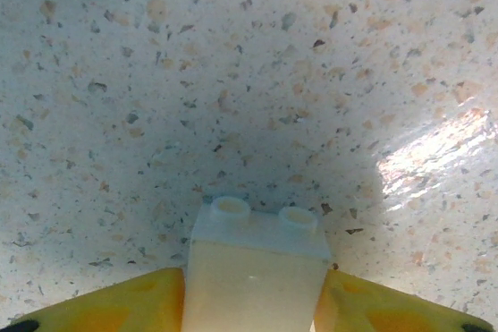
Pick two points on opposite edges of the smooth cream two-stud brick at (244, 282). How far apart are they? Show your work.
Actual span ~ 3.1 cm
Edge pixels: (187, 273), (319, 294)
Apparent span = sqrt((319 - 187)**2 + (294 - 273)**2) = 134 px
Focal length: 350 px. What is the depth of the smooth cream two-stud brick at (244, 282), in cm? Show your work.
Depth = focal length * actual span / apparent span = 350 * 3.1 / 134 = 8.1 cm
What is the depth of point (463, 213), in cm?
8.7
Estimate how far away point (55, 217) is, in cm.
9.6
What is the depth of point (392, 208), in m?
0.088
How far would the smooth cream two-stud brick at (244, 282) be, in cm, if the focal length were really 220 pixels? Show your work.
Depth = focal length * actual span / apparent span = 220 * 3.1 / 134 = 5.1 cm
